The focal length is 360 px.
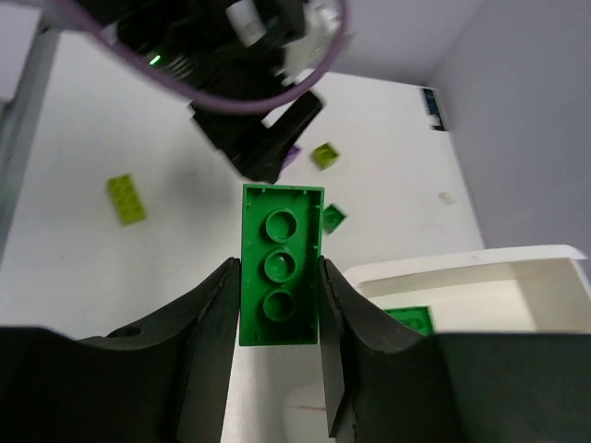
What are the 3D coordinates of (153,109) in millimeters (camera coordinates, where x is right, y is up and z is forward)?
(-220, 182, 558)

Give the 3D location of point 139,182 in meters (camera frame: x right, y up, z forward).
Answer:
(-0.217, 0.062, 0.502)

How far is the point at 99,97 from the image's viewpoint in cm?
54.2

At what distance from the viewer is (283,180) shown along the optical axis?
0.56 m

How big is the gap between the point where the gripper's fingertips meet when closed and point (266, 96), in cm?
19.5

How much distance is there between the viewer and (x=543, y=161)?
20.59 inches

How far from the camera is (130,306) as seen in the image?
0.43 m

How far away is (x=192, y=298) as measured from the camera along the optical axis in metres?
0.10

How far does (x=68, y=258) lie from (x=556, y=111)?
68.2 centimetres

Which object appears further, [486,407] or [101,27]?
[101,27]

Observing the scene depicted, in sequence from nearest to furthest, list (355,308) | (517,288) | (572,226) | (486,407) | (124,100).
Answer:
(486,407)
(355,308)
(517,288)
(572,226)
(124,100)

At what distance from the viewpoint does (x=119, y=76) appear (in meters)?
0.57

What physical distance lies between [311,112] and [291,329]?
0.727 ft

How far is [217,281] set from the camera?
0.383ft

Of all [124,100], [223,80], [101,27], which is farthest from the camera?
[124,100]

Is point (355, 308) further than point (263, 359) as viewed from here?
No

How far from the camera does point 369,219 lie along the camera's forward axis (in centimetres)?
57.8

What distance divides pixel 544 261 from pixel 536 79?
1.123 feet

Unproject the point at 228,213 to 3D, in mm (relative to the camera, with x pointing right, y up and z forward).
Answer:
(-96, 19, 518)

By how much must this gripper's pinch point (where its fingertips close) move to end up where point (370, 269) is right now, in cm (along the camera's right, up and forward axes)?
(6.5, -1.6, 13.3)

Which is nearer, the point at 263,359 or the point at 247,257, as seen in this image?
the point at 247,257

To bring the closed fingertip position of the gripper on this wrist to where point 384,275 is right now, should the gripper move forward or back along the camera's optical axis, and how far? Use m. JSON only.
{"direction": "forward", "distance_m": 0.134}

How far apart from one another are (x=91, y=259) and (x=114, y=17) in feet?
1.08

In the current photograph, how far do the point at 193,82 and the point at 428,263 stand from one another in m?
0.23

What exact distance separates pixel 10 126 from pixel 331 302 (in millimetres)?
582

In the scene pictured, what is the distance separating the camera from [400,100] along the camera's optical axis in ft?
2.35

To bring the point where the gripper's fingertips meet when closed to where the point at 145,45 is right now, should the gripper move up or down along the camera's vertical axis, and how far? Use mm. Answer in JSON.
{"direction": "up", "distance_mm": 129}
